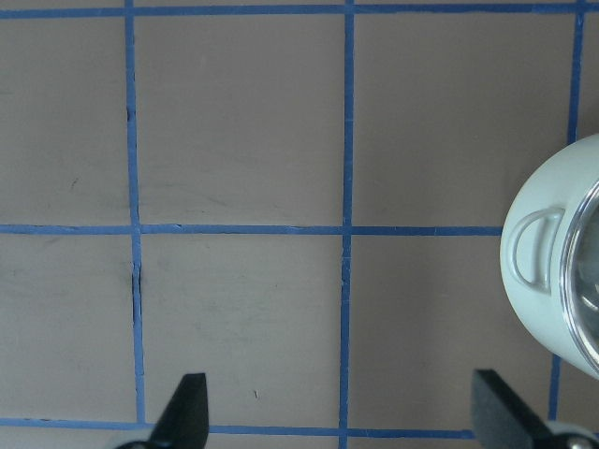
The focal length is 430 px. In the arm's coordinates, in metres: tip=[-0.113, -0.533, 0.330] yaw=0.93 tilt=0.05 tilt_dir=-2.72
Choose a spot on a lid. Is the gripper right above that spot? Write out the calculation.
Lid: pixel (583, 320)
Where the gripper would land: (326, 253)
Gap right in the picture ≈ 0.207 m
Gap up in the picture ≈ -0.035 m
Picture right, in the arm's axes = (cos(yaw), sin(yaw)) = (cos(0.93), sin(0.93)) = (0.598, 0.802)
Picture up, in the arm's axes = (-sin(yaw), cos(yaw)) = (-0.802, 0.598)
Move = gap right * picture right + gap up * picture up = 0.207 * (0.598, 0.802) + (-0.035) * (-0.802, 0.598) = (0.152, 0.145) m
Target = tip + move = (-0.113, -0.533) + (0.152, 0.145) = (0.039, -0.388) m
Distance to move = sqrt(0.152^2 + 0.145^2) = 0.210 m
Lined up (within 0.02 m)? 0.210 >= 0.02, so no
